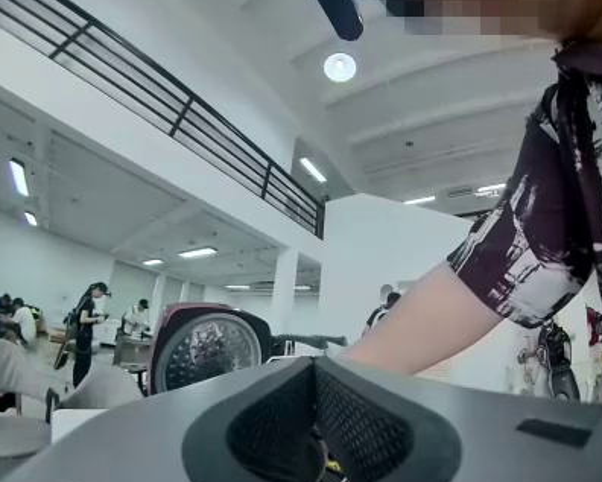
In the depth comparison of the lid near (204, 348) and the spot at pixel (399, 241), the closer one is the lid near (204, 348).
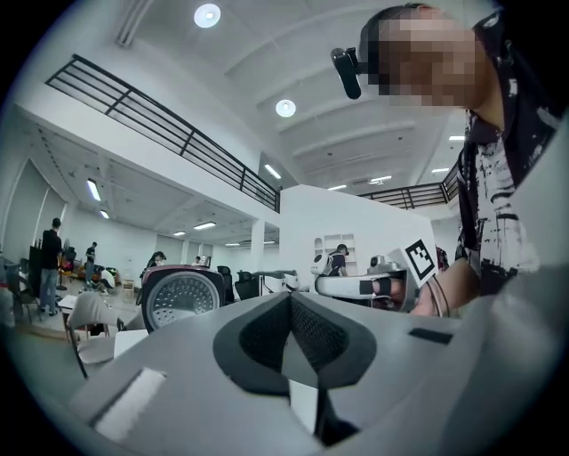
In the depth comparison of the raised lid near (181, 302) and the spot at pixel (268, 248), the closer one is the raised lid near (181, 302).
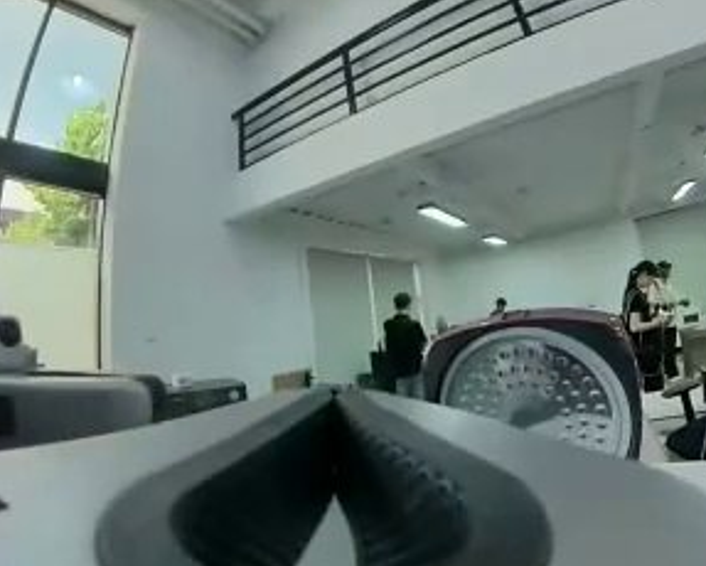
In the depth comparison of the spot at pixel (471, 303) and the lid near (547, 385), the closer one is the lid near (547, 385).
